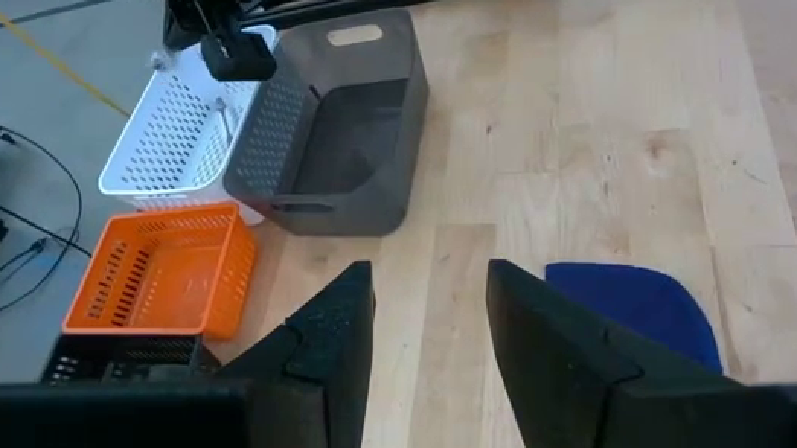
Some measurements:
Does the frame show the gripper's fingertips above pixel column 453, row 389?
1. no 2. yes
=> 2
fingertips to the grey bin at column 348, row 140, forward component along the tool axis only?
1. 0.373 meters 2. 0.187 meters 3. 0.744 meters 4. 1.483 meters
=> 1
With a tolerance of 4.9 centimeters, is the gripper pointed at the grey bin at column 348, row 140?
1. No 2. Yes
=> 1
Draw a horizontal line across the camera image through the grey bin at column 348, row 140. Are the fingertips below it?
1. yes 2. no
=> 1
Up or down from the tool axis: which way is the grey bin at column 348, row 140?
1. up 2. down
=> 2
